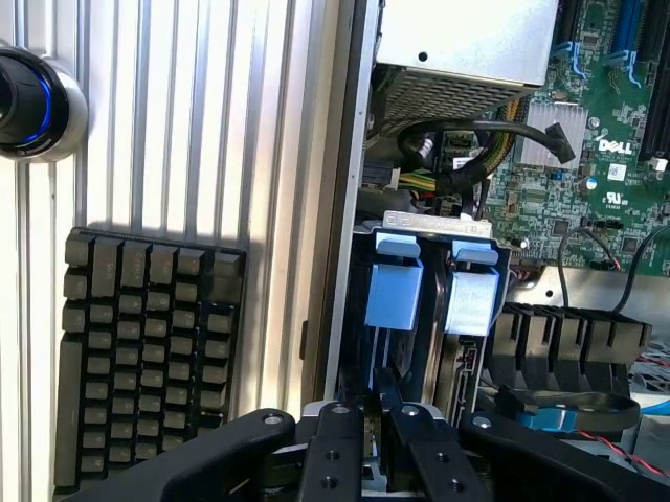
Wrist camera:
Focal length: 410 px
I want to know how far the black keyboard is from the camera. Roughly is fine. About 28 centimeters.
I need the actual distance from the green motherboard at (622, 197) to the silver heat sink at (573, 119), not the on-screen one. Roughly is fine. About 7 centimeters.
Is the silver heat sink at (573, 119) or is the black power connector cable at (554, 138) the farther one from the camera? The silver heat sink.
